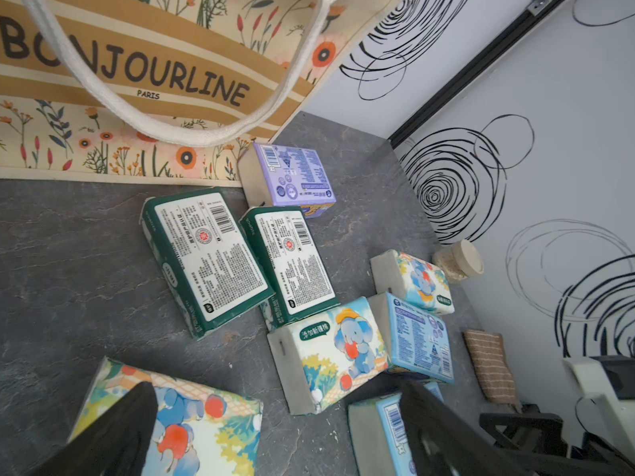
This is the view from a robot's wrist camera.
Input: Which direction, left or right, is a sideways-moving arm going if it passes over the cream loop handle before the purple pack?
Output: Right.
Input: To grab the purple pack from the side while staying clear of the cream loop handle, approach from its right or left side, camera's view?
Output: Right.
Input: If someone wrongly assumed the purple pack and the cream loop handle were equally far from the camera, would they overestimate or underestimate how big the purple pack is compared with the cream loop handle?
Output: Underestimate.
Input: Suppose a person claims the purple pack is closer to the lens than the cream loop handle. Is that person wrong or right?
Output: Wrong.
